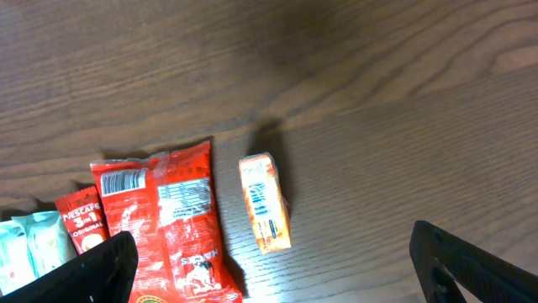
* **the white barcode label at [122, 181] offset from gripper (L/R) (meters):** 0.126 to the left
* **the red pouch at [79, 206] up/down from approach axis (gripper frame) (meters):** 0.074 down
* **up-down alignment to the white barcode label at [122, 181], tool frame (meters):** 0.051 down
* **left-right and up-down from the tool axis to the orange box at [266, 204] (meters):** 0.001 to the left, 0.053 down
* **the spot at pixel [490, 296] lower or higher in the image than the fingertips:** lower
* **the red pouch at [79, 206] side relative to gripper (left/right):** left
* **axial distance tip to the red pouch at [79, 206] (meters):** 0.125
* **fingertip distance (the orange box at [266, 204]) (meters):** 0.113
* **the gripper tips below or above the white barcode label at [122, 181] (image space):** below
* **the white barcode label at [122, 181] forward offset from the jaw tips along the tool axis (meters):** 0.130
